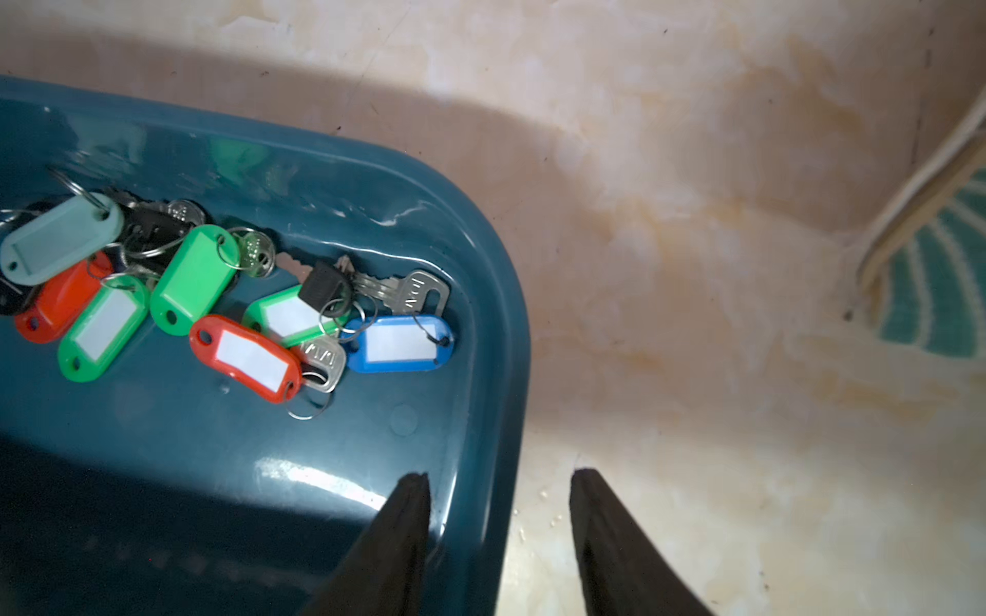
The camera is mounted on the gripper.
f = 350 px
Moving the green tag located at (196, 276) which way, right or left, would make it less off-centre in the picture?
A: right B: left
A
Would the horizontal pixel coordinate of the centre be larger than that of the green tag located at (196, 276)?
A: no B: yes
B
